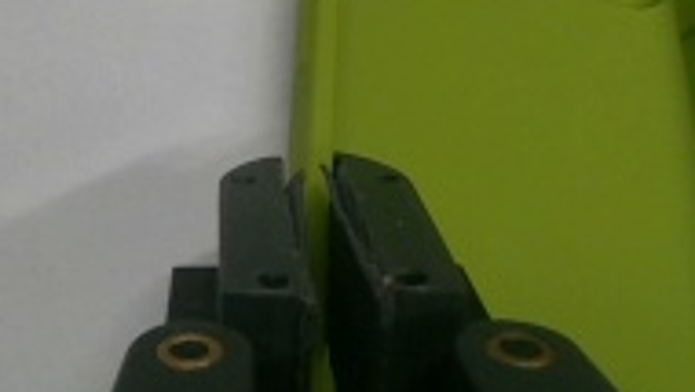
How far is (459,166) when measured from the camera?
12.6cm

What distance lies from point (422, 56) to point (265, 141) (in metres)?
0.03

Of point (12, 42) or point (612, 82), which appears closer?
point (12, 42)

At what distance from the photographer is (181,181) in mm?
116

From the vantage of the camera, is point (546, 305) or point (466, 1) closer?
point (546, 305)

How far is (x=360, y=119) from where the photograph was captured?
12.3cm

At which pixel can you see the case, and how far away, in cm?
(532, 163), 13.1 cm

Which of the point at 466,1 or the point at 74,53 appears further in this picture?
the point at 466,1

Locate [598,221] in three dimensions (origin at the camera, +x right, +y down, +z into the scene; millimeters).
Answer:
(38, 4, 131)

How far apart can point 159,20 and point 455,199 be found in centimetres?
5.5

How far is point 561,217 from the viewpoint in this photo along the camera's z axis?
0.13 meters

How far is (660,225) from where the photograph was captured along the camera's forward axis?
13.5 cm

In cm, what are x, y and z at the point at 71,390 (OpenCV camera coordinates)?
(-3.6, 2.5, 10.0)

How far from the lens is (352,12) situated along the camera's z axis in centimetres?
13.2

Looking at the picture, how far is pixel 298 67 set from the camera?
0.404 feet

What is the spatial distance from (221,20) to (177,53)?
0.40 inches

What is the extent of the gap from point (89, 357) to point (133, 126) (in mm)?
35

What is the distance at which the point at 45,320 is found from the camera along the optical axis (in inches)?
4.03
